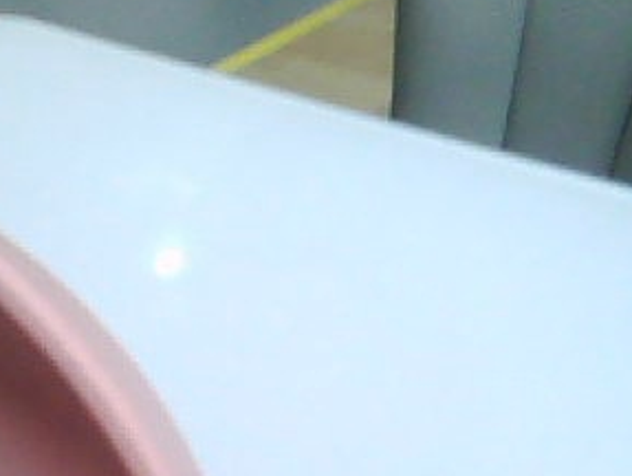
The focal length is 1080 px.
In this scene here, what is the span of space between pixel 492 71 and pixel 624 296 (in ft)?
1.960

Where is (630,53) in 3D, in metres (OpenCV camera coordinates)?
(0.307, -0.178, 1.125)

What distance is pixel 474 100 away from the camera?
1.153 m

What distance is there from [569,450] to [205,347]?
171 mm

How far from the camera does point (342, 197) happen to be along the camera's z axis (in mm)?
647

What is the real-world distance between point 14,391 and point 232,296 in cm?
41.3

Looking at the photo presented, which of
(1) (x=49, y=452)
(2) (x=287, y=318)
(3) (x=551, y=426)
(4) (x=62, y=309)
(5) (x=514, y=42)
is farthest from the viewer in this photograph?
(5) (x=514, y=42)

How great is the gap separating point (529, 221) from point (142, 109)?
0.873 feet

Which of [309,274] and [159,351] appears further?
[309,274]

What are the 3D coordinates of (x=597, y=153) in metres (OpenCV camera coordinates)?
(0.290, -0.086, 1.172)

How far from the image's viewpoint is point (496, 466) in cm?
46.0

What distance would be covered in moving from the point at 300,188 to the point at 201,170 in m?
0.062

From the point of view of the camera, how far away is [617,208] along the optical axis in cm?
66.1

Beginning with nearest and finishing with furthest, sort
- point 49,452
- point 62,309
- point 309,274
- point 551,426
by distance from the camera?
point 62,309 < point 49,452 < point 551,426 < point 309,274

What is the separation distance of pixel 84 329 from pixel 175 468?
0.86 inches

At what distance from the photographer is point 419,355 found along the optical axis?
20.52 inches

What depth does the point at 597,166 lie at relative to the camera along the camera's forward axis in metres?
1.182

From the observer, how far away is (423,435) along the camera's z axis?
0.473m

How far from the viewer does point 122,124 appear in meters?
0.707

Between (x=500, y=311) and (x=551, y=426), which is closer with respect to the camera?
(x=551, y=426)

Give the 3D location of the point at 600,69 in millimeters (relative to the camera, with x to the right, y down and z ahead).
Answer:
(281, -166, 1136)

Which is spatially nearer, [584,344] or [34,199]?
[584,344]

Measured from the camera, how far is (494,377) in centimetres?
51.1
